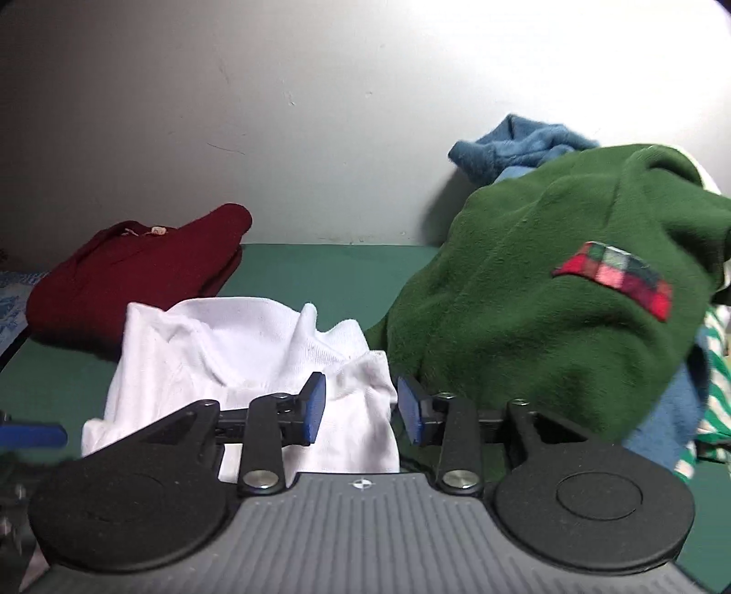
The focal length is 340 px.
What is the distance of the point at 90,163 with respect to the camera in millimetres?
413

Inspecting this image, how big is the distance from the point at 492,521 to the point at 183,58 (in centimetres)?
50.6

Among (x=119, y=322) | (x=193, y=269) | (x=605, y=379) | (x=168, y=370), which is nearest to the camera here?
(x=605, y=379)

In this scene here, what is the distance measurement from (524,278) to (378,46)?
30.0cm

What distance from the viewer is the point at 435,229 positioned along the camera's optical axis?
16.59 inches

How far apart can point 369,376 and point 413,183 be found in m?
0.270

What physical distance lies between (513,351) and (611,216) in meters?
0.104

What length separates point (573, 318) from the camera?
0.496 feet

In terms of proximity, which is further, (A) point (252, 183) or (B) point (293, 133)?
(A) point (252, 183)

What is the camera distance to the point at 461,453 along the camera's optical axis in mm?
64

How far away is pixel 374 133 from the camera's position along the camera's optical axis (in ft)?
1.184

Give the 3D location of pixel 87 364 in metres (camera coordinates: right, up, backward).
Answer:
(-0.279, -0.070, -0.255)

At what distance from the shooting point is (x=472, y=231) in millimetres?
218

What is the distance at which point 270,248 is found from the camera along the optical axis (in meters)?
0.416

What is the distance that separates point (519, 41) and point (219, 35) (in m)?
0.352

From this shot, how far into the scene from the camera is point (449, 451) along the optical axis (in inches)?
2.58

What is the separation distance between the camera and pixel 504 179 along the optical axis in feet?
0.776

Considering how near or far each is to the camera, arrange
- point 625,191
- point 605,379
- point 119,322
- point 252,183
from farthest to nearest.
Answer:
1. point 252,183
2. point 119,322
3. point 625,191
4. point 605,379

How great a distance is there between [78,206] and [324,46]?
0.543 metres

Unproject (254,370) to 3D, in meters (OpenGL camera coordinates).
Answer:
(-0.074, -0.051, -0.220)

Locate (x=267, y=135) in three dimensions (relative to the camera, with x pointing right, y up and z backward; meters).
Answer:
(-0.118, 0.199, -0.376)

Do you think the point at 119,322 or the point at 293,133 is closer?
the point at 119,322

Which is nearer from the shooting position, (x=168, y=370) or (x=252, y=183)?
(x=168, y=370)
